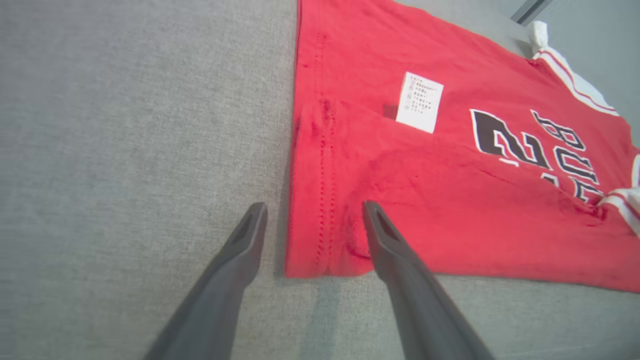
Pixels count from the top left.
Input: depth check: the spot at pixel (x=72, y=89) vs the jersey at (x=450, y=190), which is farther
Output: the jersey at (x=450, y=190)
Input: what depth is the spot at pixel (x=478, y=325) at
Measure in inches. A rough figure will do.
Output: 6 inches
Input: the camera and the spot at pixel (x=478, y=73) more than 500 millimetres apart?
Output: no
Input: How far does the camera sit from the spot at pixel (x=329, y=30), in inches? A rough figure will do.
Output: 7 inches
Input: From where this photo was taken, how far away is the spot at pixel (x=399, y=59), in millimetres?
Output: 192 millimetres
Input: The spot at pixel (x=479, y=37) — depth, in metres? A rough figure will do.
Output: 0.24 metres
